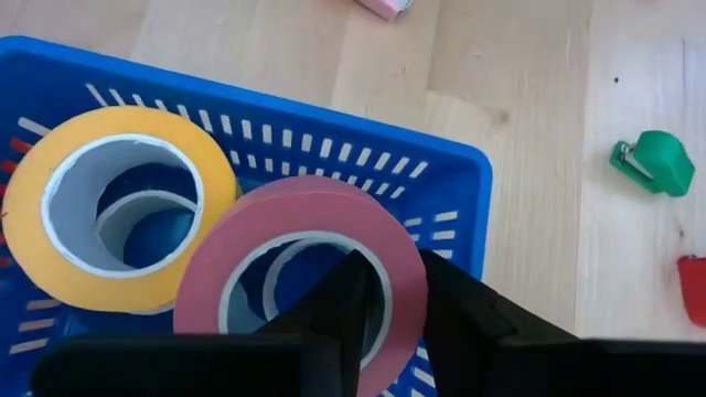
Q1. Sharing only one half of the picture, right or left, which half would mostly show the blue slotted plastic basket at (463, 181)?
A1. Right

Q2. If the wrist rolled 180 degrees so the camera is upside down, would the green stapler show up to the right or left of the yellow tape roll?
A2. Left

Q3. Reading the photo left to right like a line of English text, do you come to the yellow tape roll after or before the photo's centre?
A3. Before

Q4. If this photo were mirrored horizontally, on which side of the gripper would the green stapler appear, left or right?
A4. Left

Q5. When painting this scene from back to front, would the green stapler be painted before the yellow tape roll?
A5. Yes

